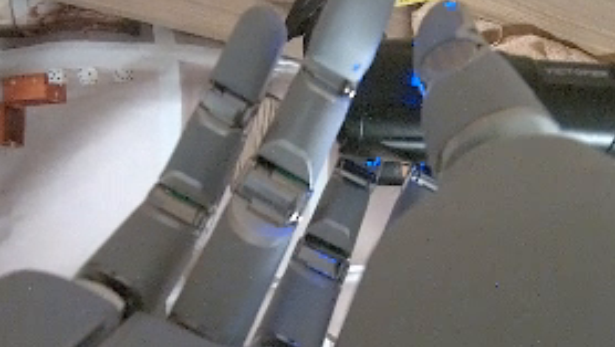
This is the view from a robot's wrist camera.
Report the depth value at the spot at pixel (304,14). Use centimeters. ~35.7 centimeters
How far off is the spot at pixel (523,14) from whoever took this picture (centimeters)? ~41.9 centimeters
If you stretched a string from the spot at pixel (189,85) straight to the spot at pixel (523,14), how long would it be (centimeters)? ~29.4 centimeters
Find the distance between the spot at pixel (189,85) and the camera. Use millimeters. ~466 millimeters
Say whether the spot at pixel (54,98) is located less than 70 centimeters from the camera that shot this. Yes
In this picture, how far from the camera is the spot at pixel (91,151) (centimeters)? ~43.1 centimeters
